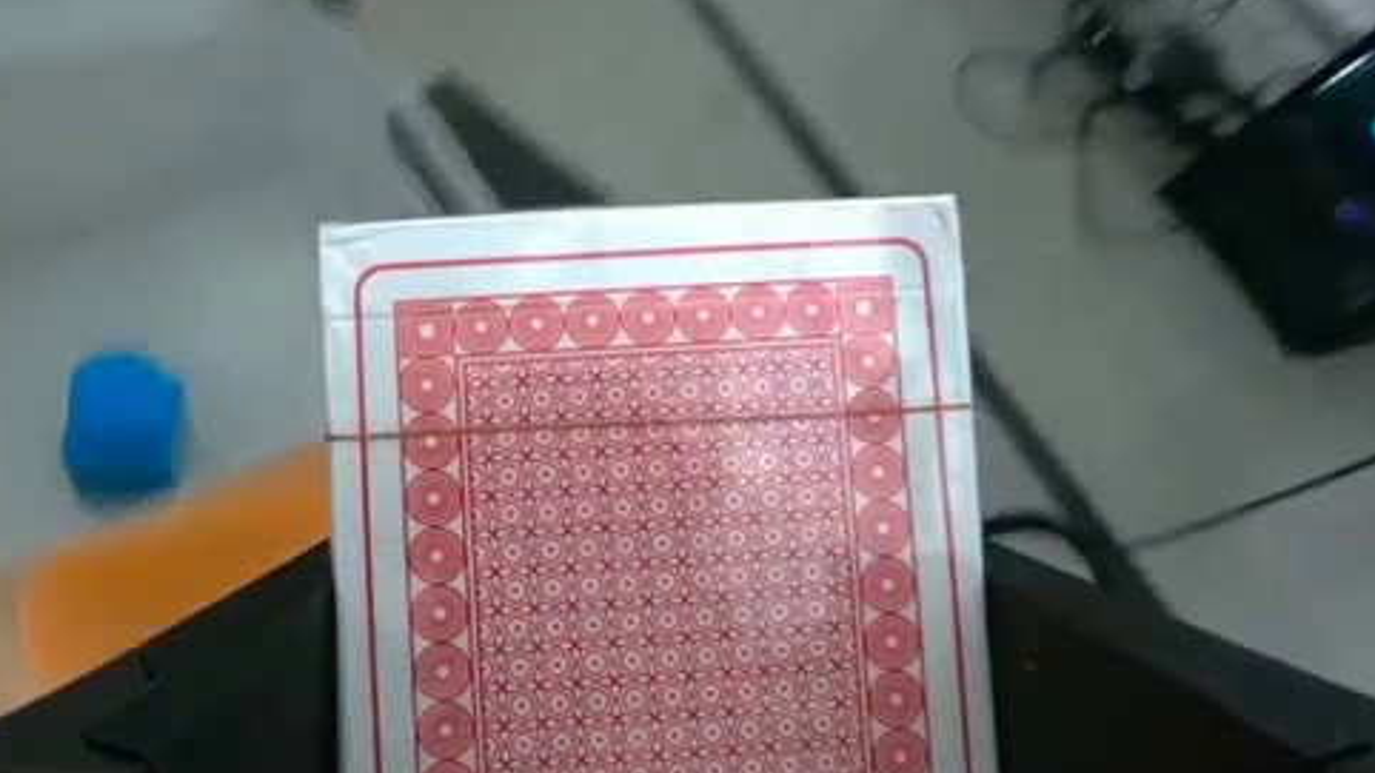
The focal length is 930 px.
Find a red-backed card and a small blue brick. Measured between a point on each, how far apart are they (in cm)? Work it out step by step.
Red-backed card: at (657, 520), depth ≈ 9.0 cm
Small blue brick: at (124, 409), depth ≈ 27.1 cm
Gap in the image plane ≈ 13.9 cm
Depth gap = 27.1 - 9.0 = 18.1 cm
Straight-line distance = √(gap in the image plane² + depth gap²) = √(13.9² + 18.1²) = 22.8 cm
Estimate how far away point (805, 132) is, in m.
1.752
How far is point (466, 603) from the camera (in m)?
0.088
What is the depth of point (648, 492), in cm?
9.0
